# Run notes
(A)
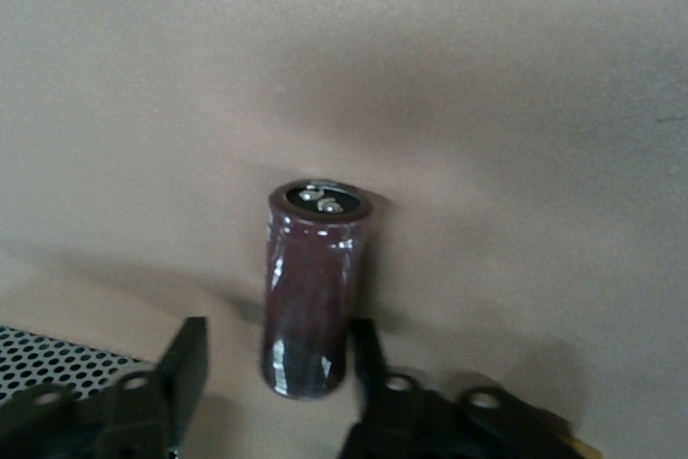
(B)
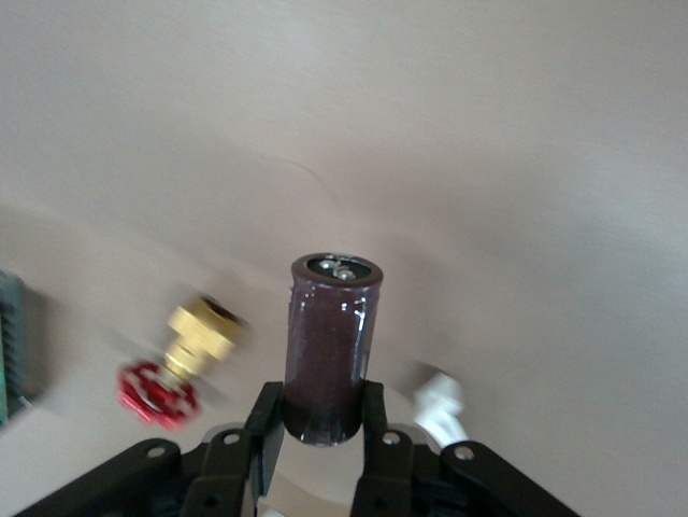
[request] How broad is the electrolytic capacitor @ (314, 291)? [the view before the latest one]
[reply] 2.8 cm
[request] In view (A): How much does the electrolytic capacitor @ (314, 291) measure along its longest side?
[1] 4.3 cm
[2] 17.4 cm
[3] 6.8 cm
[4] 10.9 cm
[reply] [3] 6.8 cm
